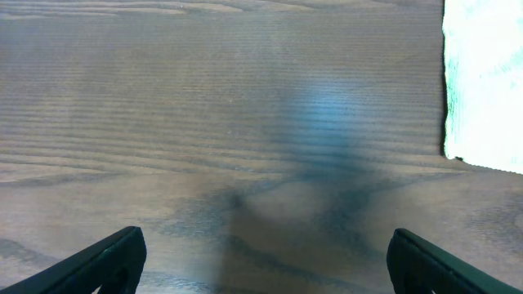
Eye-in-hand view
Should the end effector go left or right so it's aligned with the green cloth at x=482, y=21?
Hmm, right.
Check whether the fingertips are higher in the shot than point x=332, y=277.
Yes.
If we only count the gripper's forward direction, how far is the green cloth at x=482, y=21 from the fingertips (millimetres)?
It's 211 millimetres.
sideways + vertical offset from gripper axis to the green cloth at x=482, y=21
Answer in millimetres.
Move 211 millimetres to the right and 70 millimetres up.
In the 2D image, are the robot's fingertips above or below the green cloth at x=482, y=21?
In the 2D image, the robot's fingertips are below the green cloth at x=482, y=21.
